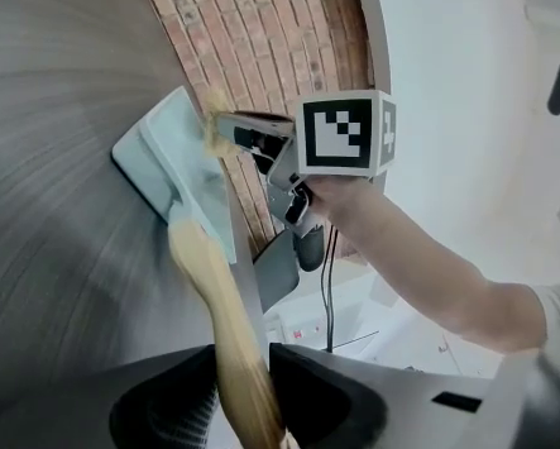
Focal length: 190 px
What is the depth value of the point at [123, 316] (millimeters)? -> 68mm
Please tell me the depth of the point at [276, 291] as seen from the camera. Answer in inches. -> 40.6in
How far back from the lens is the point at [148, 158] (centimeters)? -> 10.1cm
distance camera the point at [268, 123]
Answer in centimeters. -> 19.5cm
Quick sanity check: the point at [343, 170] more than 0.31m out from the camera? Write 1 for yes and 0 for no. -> 0
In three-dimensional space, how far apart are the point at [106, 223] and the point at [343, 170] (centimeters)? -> 17.2cm
